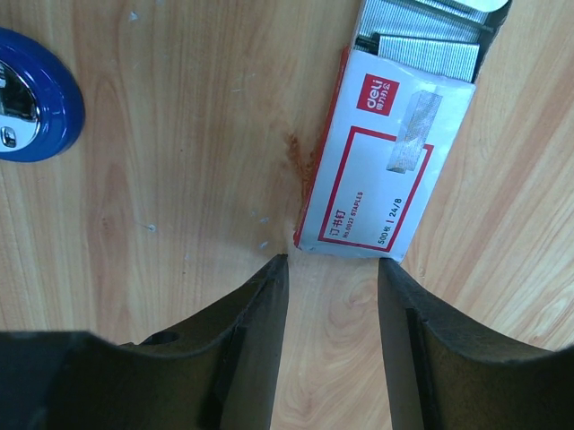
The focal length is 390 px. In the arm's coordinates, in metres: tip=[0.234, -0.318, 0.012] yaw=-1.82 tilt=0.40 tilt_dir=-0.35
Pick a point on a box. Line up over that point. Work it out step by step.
Box: pixel (399, 103)
Where the gripper would land: (332, 258)
Error right in the picture ≈ 0.017 m
Error up in the picture ≈ 0.062 m
Picture right, in the arm's axes = (cos(yaw), sin(yaw)) = (cos(-1.82), sin(-1.82)) = (-0.247, -0.969)
Picture up, in the arm's axes = (-sin(yaw), cos(yaw)) = (0.969, -0.247)
Move = error right × picture right + error up × picture up = 0.017 × (-0.247, -0.969) + 0.062 × (0.969, -0.247) = (0.056, -0.032) m
Goal = tip + move = (0.234, -0.318) + (0.056, -0.032) = (0.290, -0.350) m
Length of the move = √(0.056² + (-0.032)²) = 0.064 m
Lined up before moving (within 0.02 m)? 0.064 ≥ 0.02, so no
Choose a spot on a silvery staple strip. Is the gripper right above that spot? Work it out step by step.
Silvery staple strip: pixel (422, 107)
Where the gripper would land: (332, 258)
Error right in the picture ≈ 0.024 m
Error up in the picture ≈ 0.062 m
Picture right, in the arm's axes = (cos(yaw), sin(yaw)) = (cos(-1.82), sin(-1.82)) = (-0.247, -0.969)
Picture up, in the arm's axes = (-sin(yaw), cos(yaw)) = (0.969, -0.247)
Move = error right × picture right + error up × picture up = 0.024 × (-0.247, -0.969) + 0.062 × (0.969, -0.247) = (0.054, -0.039) m
Goal = tip + move = (0.234, -0.318) + (0.054, -0.039) = (0.288, -0.357) m
Length of the move = √(0.054² + (-0.039)²) = 0.067 m
Lined up (within 0.02 m)? 0.067 ≥ 0.02, so no
